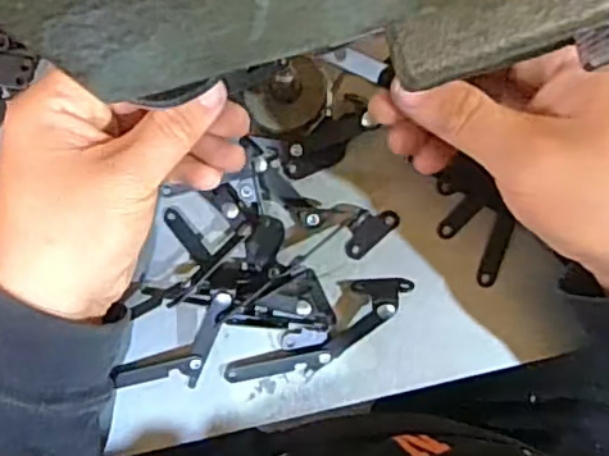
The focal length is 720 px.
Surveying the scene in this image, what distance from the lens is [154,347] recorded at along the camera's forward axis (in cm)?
34.6

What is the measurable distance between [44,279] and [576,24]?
18.8 cm

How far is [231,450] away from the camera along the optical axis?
1.575 ft

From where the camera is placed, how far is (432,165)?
29.1 cm

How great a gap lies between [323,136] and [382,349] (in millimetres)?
106

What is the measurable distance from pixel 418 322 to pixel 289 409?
0.246 feet

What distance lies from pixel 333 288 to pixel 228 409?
0.078 metres

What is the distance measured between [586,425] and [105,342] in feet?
1.248

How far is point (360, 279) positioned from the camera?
13.80 inches

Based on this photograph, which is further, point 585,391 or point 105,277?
point 585,391

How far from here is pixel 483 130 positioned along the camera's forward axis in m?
0.259

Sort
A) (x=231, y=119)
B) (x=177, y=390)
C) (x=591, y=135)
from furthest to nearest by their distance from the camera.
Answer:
(x=177, y=390)
(x=231, y=119)
(x=591, y=135)

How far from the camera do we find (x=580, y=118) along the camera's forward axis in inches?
9.75

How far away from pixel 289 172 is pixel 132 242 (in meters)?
0.102

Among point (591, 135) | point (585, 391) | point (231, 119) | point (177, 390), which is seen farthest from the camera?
point (585, 391)

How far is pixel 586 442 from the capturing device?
1.700ft

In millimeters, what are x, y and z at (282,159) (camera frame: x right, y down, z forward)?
(-11, -33, 347)

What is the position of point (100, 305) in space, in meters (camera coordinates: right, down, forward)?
(-0.082, 0.031, 0.284)

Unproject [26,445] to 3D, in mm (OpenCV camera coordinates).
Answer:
(-107, 84, 268)

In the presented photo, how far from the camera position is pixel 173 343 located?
347 millimetres

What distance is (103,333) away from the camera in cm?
28.0

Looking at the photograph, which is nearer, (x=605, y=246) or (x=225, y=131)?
(x=605, y=246)

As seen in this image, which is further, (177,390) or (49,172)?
(177,390)
